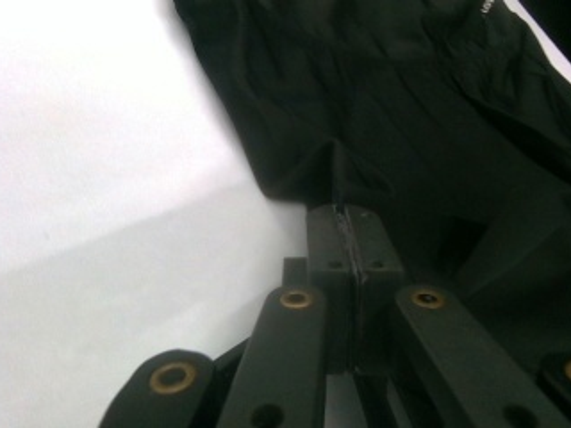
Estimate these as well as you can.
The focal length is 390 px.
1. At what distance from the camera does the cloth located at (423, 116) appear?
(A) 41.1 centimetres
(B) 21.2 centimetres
(B) 21.2 centimetres
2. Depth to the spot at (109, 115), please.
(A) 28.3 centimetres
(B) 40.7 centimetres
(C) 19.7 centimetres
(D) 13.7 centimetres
(D) 13.7 centimetres
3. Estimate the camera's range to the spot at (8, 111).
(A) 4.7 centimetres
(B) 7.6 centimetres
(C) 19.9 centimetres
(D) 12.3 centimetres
(D) 12.3 centimetres
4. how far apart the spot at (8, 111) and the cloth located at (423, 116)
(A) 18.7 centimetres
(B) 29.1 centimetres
(A) 18.7 centimetres
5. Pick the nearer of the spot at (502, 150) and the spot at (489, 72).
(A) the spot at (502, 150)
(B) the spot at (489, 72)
(A) the spot at (502, 150)
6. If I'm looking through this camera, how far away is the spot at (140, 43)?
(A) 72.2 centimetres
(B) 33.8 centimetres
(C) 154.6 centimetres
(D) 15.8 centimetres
(D) 15.8 centimetres
